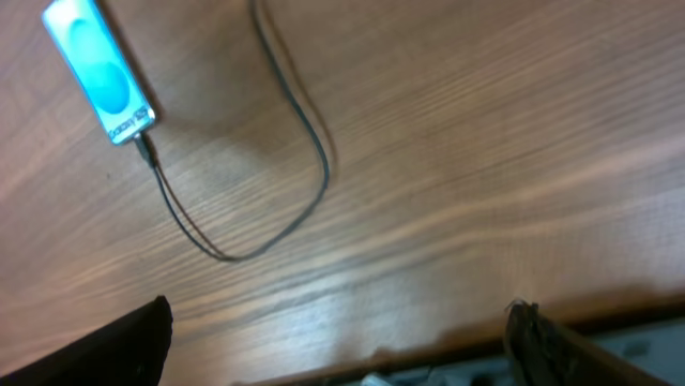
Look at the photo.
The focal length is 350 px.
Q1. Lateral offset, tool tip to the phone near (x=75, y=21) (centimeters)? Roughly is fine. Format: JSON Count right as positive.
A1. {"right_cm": -26}

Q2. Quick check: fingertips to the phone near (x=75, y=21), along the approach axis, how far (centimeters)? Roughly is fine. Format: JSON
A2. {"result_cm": 30}

